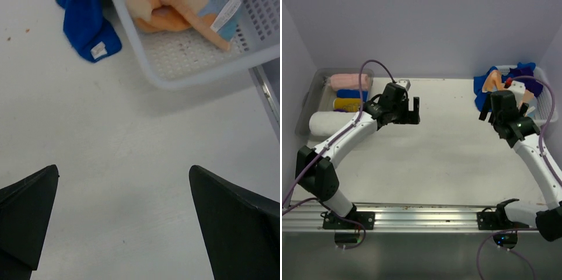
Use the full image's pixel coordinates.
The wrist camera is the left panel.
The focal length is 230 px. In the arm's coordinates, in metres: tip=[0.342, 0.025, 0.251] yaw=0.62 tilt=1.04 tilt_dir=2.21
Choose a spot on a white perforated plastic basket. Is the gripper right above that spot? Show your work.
White perforated plastic basket: pixel (179, 58)
Where the gripper would land: (128, 177)
Gap right in the picture ≈ 0.088 m
Gap up in the picture ≈ 0.205 m
Picture right, in the arm's axes = (cos(yaw), sin(yaw)) = (cos(0.62), sin(0.62)) = (0.814, 0.581)
Picture up, in the arm's axes = (-sin(yaw), cos(yaw)) = (-0.581, 0.814)
Move = gap right * picture right + gap up * picture up = 0.088 * (0.814, 0.581) + 0.205 * (-0.581, 0.814) = (-0.047, 0.218) m
Target = tip + move = (0.342, 0.025) + (-0.047, 0.218) = (0.295, 0.243) m
Length of the move = sqrt((-0.047)^2 + 0.218^2) = 0.223 m
Lined up (within 0.02 m)? 0.223 >= 0.02, so no
